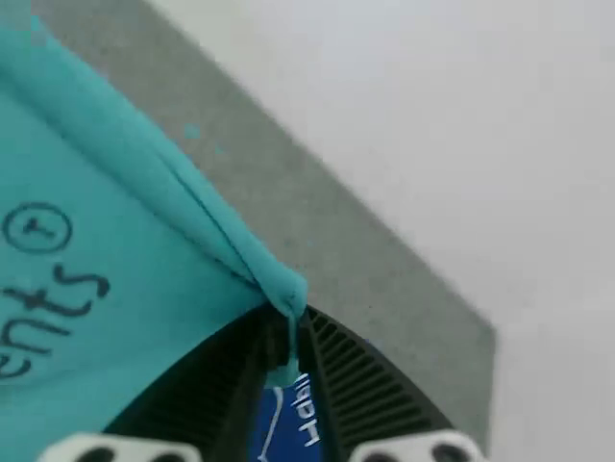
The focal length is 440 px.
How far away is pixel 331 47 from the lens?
0.508 m

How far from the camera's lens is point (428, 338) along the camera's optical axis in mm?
597

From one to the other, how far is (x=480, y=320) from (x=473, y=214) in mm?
193

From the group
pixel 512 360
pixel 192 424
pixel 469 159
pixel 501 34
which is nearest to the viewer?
pixel 192 424

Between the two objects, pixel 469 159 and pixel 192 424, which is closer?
pixel 192 424

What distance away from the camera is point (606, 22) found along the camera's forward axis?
1.294 feet

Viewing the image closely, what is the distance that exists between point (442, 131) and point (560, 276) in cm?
28.1

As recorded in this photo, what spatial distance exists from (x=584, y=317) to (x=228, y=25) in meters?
0.622

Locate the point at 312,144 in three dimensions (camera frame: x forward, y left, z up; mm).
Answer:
(608, -13, 116)

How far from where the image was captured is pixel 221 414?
0.280 feet

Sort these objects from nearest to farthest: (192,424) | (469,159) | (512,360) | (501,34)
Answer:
(192,424) < (501,34) < (469,159) < (512,360)

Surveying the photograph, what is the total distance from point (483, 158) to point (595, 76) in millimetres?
139

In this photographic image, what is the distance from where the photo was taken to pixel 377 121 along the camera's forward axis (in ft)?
1.816

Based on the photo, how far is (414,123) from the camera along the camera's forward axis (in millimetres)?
535

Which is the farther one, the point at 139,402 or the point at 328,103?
the point at 328,103

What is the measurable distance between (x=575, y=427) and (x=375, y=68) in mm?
520

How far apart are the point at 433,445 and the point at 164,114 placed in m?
0.450

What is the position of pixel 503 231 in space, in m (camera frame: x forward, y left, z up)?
(0.597, -0.272, -0.005)

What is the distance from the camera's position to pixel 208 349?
0.105 meters

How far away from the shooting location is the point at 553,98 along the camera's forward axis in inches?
17.95

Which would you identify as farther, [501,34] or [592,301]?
[592,301]

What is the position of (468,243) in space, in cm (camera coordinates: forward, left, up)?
(63.6, -23.9, -2.2)

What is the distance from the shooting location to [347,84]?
532mm
